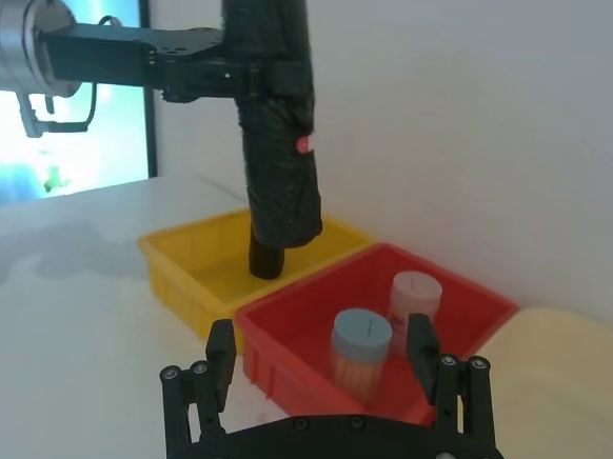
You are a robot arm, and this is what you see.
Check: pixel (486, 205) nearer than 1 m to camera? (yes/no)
Yes.
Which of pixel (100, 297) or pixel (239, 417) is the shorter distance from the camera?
Pixel (239, 417).
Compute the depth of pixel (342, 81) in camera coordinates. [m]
0.55 m.
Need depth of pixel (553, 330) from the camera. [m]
0.40 m.
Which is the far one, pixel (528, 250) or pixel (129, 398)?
Pixel (528, 250).
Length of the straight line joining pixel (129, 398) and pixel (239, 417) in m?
0.10 m.
